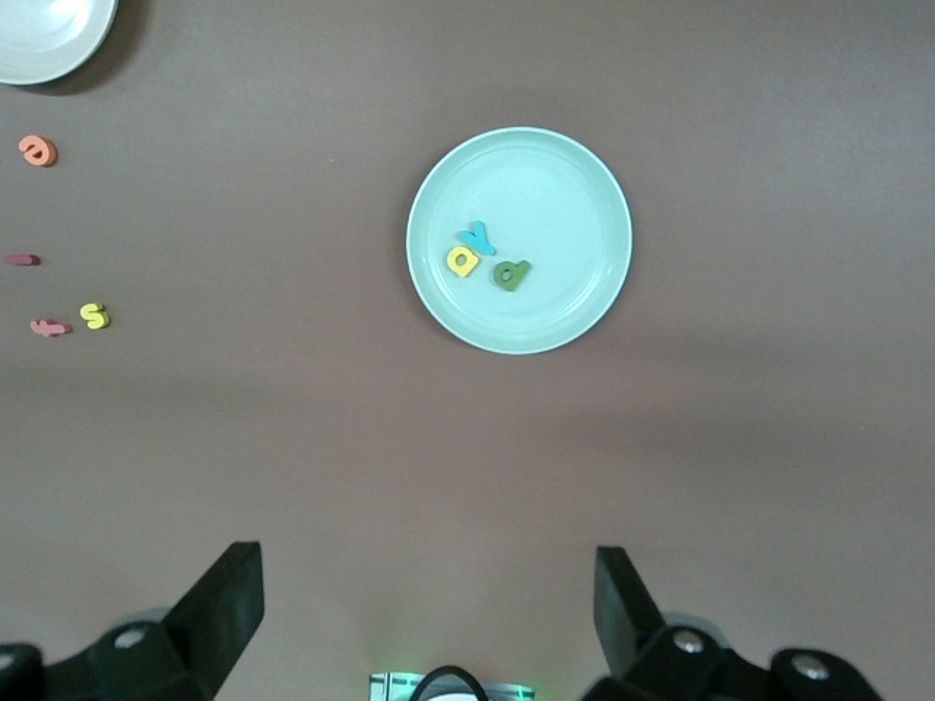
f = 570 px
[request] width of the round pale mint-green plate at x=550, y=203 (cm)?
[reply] approx. 19.7 centimeters
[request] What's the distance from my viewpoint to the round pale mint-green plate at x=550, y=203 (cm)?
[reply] approx. 50.7 centimeters
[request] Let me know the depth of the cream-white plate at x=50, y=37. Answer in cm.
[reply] approx. 48.0 centimeters
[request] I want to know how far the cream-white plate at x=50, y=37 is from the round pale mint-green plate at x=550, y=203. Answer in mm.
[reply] approx. 452 millimeters
